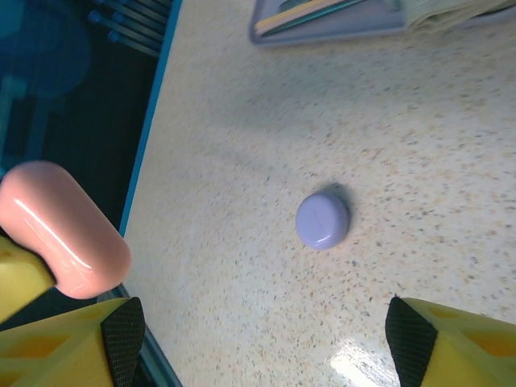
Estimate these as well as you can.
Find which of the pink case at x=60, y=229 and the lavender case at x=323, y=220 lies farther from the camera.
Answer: lavender case
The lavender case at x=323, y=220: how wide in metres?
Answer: 0.05
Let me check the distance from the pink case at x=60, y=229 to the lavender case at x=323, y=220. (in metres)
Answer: 0.19
